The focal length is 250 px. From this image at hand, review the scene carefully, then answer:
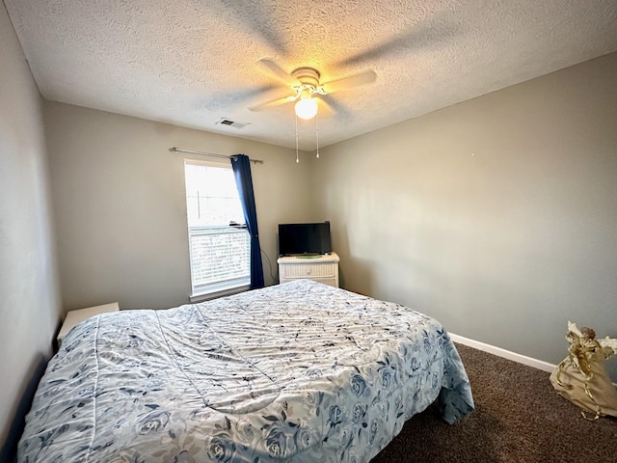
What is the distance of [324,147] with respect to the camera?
12.6ft

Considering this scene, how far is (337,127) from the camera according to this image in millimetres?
3041

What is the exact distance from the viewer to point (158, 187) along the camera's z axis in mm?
2668

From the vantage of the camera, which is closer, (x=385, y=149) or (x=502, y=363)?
(x=502, y=363)

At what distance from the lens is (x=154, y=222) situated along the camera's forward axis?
2656 mm

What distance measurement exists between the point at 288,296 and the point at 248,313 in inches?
16.0

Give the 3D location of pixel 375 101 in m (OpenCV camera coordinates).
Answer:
(0.63, -1.22, 2.34)

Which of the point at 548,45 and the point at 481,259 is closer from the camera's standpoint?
the point at 548,45

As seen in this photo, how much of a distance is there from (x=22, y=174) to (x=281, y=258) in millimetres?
2411

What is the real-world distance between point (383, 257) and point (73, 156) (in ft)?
11.0

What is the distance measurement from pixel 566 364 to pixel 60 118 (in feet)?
14.7

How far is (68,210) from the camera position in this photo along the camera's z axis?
2.21 metres

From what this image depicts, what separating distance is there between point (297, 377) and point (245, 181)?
103 inches

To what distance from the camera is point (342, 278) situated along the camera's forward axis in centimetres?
376

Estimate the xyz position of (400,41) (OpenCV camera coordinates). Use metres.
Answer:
(0.57, -1.17, 1.54)

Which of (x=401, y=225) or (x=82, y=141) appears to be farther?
(x=401, y=225)

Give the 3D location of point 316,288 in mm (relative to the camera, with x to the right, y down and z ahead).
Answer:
(75, 522, 2260)

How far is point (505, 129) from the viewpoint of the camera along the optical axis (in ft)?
7.11

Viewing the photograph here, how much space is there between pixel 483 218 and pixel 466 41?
4.87 ft

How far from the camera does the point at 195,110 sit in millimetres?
2414

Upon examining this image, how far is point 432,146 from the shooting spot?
8.68 feet

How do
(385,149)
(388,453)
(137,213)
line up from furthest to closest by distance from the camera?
1. (385,149)
2. (137,213)
3. (388,453)

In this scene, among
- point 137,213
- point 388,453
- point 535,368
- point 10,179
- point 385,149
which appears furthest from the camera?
point 385,149
